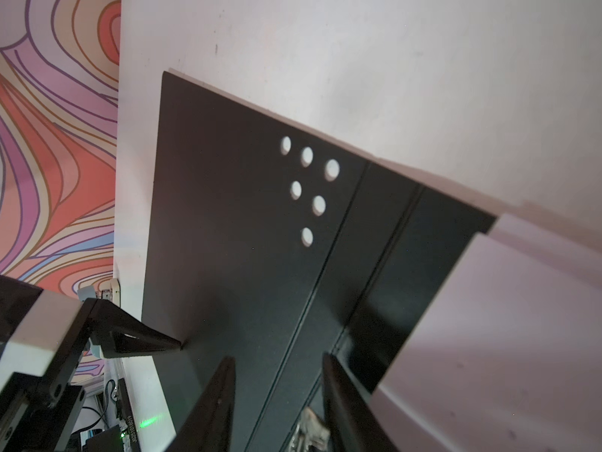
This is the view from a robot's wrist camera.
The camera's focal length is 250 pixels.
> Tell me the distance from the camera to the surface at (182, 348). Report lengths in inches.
9
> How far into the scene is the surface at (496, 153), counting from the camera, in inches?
3
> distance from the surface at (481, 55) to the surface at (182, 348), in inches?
11
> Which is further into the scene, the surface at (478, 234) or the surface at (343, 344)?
surface at (343, 344)
